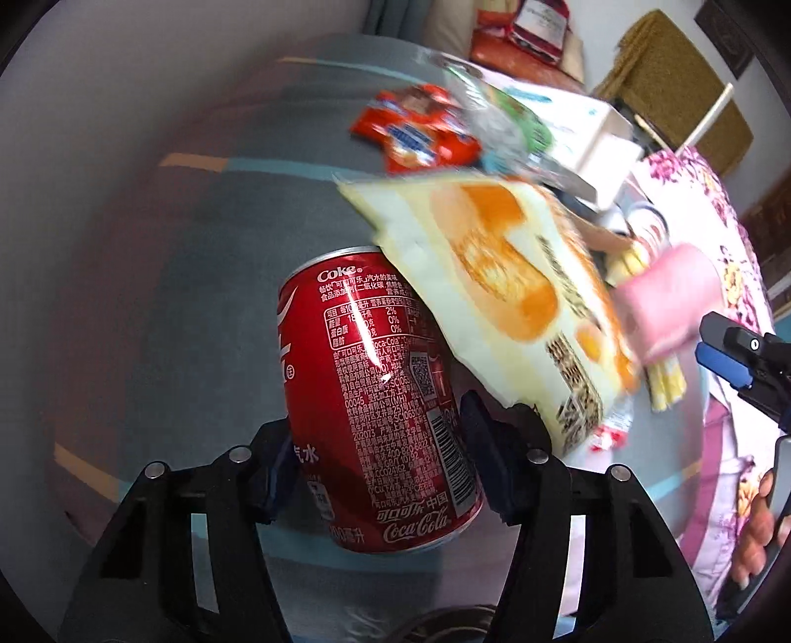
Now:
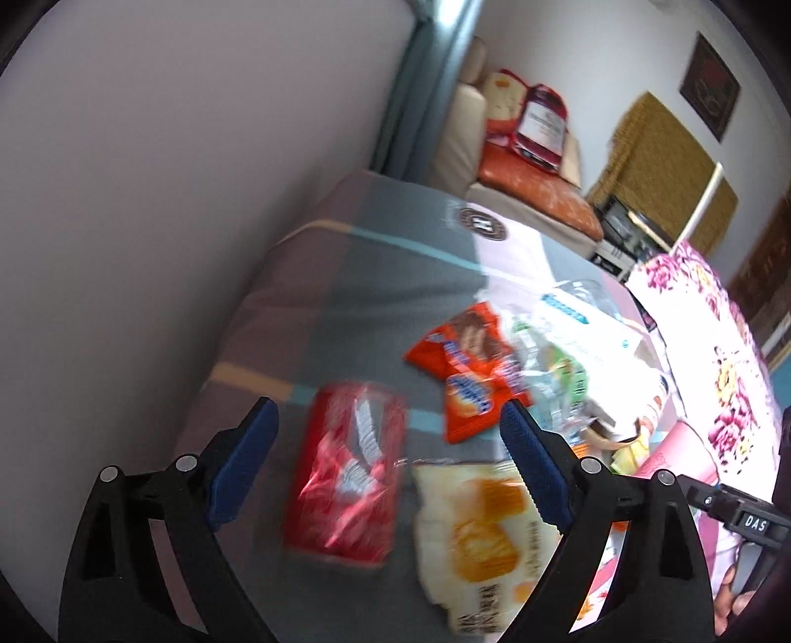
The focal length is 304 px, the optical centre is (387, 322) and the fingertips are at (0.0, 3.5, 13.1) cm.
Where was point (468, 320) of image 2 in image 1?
[411, 91]
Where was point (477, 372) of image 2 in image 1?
[417, 121]
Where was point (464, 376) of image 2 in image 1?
[403, 124]
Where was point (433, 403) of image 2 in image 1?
[374, 164]
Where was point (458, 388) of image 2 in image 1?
[398, 137]
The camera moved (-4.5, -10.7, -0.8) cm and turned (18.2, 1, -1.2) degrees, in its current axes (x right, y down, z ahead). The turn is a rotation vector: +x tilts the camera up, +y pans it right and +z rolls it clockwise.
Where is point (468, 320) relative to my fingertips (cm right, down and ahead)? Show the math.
Match in image 1: (411, 91)
Lens distortion: too large to triangulate
Depth: about 23.5 cm
Right of the camera: about 6.5 cm
Down from the camera: about -0.2 cm
Offset = (right, down, depth) - fingertips = (6.5, -0.2, 23.5) - (0.0, 3.5, 13.1) = (6.5, -3.7, 10.4) cm
Would closing now pinch that exact spot? no
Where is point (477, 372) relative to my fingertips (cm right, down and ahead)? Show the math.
Match in image 1: (417, 121)
Lens distortion: too large to triangulate
Depth: about 20.9 cm
Right of the camera: about 6.4 cm
Down from the camera: about 3.6 cm
Offset = (right, down, depth) - fingertips = (6.4, 3.6, 20.9) - (0.0, 3.5, 13.1) = (6.4, 0.1, 7.8) cm
Would closing now pinch that exact spot? no
